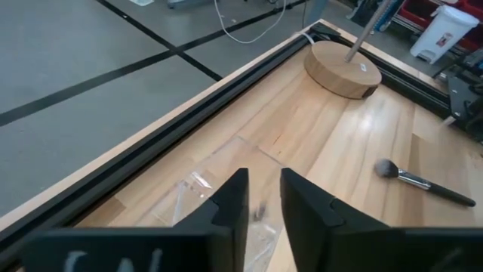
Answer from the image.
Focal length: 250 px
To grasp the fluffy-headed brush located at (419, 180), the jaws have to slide right.
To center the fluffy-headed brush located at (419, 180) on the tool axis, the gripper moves 0.220 m to the right and 0.105 m down.
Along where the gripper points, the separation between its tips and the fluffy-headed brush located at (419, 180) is 0.184 m.
